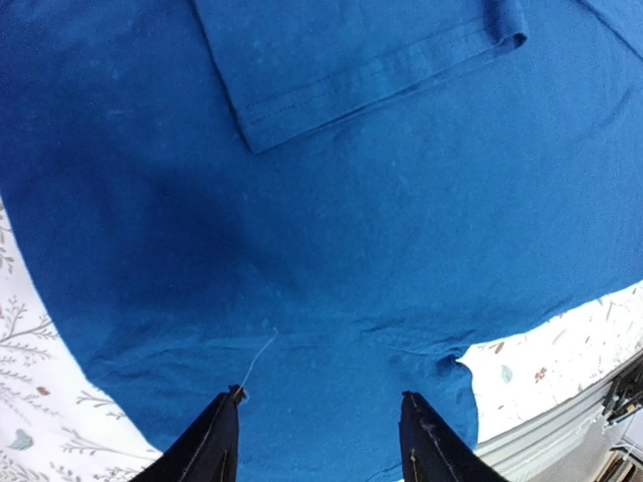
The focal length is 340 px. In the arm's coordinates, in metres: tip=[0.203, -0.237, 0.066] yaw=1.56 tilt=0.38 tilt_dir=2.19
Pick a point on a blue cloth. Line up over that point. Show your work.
Blue cloth: at (389, 183)
Going straight down, the gripper lands at: (277, 321)
Gap right in the image ≈ 0.053 m
Gap up in the image ≈ 0.062 m
Image right, in the arm's axes = (cos(yaw), sin(yaw)) = (cos(1.56), sin(1.56)) = (0.011, 1.000)
Image up, in the arm's axes = (-sin(yaw), cos(yaw)) = (-1.000, 0.011)
Move = gap right × image right + gap up × image up = 0.053 × (0.011, 1.000) + 0.062 × (-1.000, 0.011) = (-0.061, 0.054) m
New position = tip + move = (0.203, -0.237) + (-0.061, 0.054) = (0.142, -0.183) m
Distance to move = √((-0.061)² + 0.054²) = 0.081 m
Lined up already (within 0.02 m)? 0.081 ≥ 0.02, so no
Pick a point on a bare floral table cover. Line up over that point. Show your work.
Bare floral table cover: at (65, 432)
Going straight down, the gripper lands at: (277, 321)
Gap right in the image ≈ -0.126 m
Gap up in the image ≈ -0.062 m
Image right, in the arm's axes = (cos(yaw), sin(yaw)) = (cos(1.56), sin(1.56)) = (0.011, 1.000)
Image up, in the arm's axes = (-sin(yaw), cos(yaw)) = (-1.000, 0.011)
Move = gap right × image right + gap up × image up = -0.126 × (0.011, 1.000) + (-0.062) × (-1.000, 0.011) = (0.061, -0.127) m
New position = tip + move = (0.203, -0.237) + (0.061, -0.127) = (0.264, -0.364) m
Distance to move = √(0.061² + (-0.127)²) = 0.141 m
Lined up already (within 0.02 m)? 0.141 ≥ 0.02, so no
